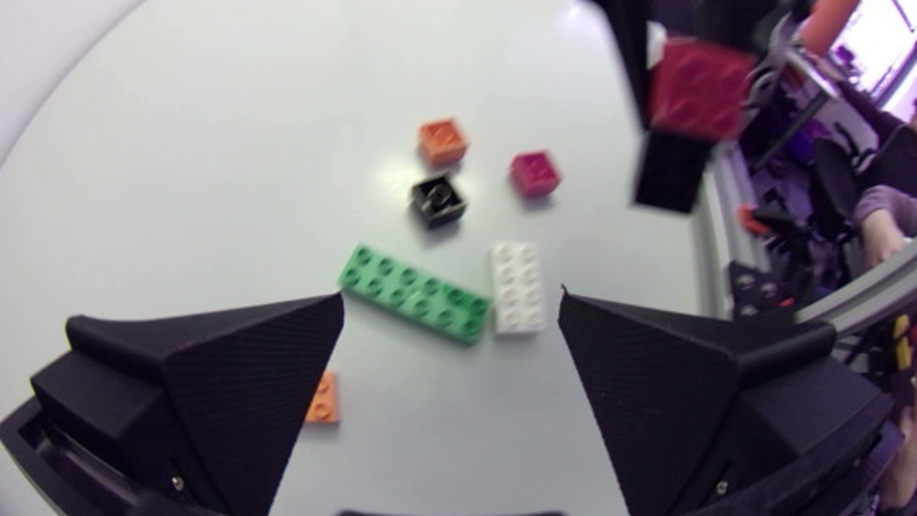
What's the depth to the green brick? In millimetres, please.
236 mm
What's the depth to the worktop? In millimetres, please.
295 mm
How big is the green brick along its longest side? In millimetres, please.
101 mm
